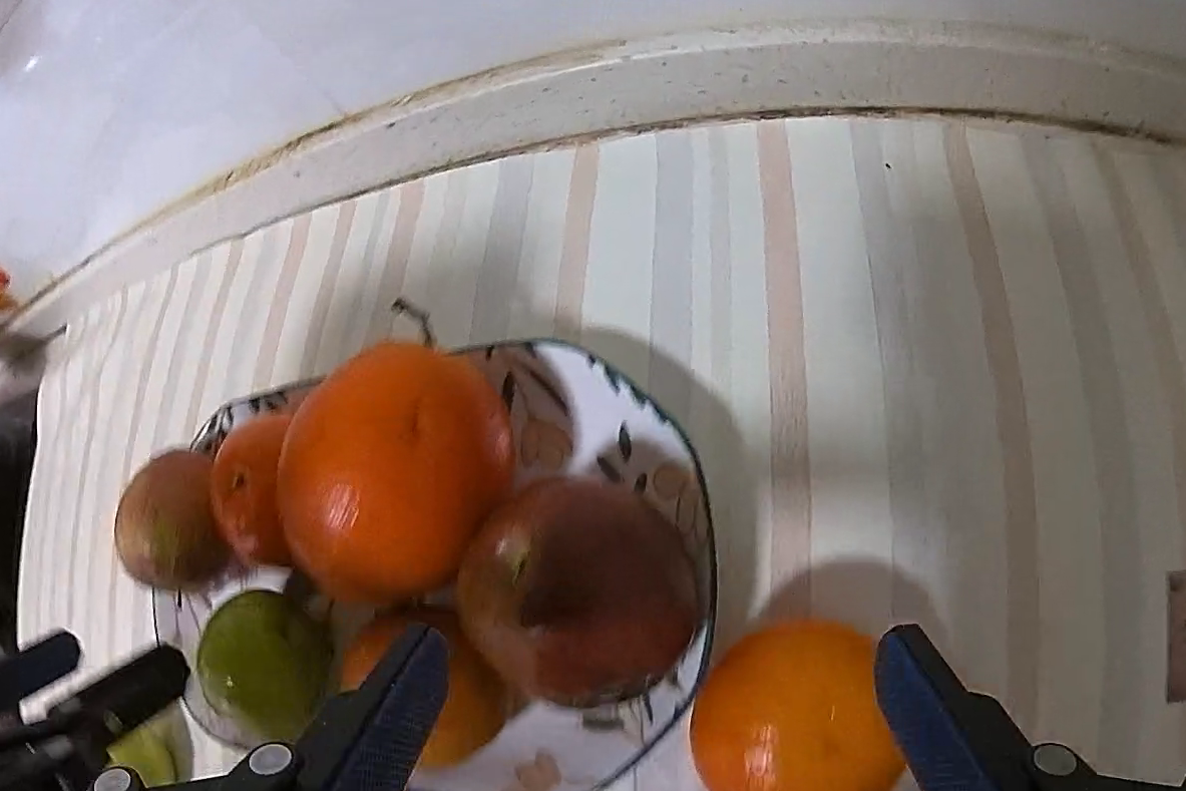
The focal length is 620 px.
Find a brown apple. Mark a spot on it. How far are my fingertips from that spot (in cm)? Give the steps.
Where the fingertips would meet: pixel (665, 636), depth ~ 12.9 cm
Brown apple: pixel (576, 586), depth ~ 14.9 cm
Forward = object depth - fingertip depth = 14.9 - 12.9 = 2.0 cm
Right of the fingertips ~ -2.1 cm
Down from the fingertips ~ -0.7 cm
Distance = sqrt(forward**2 + right**2 + down**2) = sqrt(2.0**2 + (-2.1)**2 + (-0.7)**2) = 3.0 cm
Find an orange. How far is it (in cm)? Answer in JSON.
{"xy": [794, 749], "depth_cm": 14.6}
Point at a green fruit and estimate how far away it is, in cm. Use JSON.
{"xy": [265, 654], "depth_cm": 18.5}
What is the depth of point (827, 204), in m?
0.233
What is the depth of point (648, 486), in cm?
20.5
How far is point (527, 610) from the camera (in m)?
0.151
